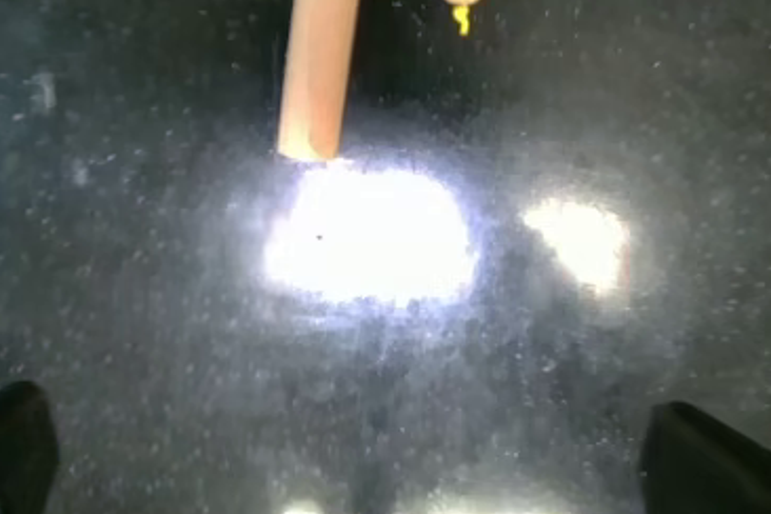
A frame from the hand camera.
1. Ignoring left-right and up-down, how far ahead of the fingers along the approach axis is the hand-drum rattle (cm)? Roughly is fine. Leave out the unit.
7
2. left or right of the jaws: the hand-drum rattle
left
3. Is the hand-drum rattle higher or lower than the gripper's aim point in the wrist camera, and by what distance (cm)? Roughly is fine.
up 3
